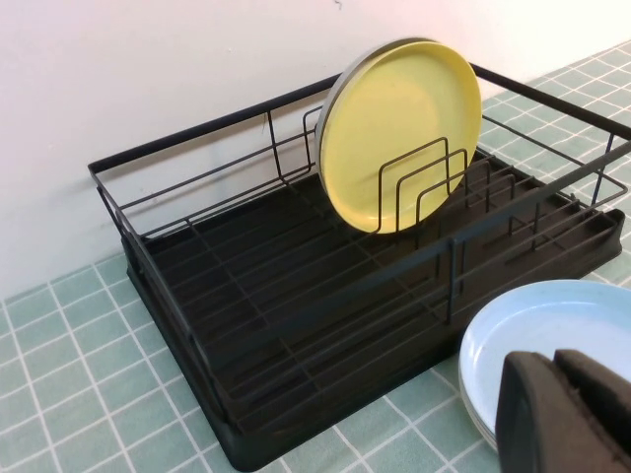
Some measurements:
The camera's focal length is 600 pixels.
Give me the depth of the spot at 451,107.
Roughly 22.7 in from the viewpoint.
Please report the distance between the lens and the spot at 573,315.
Depth: 20.1 in.
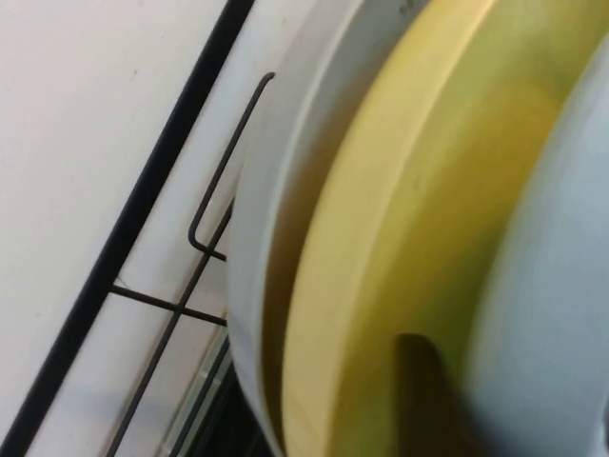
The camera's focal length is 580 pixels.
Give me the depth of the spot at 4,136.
Roughly 8.8 in from the viewpoint.
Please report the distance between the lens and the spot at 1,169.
Depth: 8.9 in.
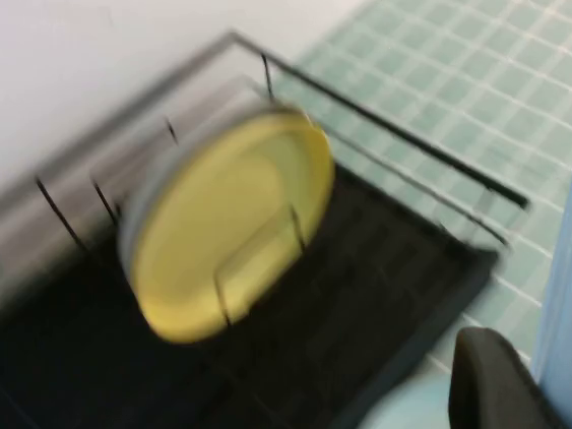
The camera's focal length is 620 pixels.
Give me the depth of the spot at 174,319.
Roughly 17.9 in from the viewpoint.
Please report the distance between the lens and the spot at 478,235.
Depth: 21.9 in.
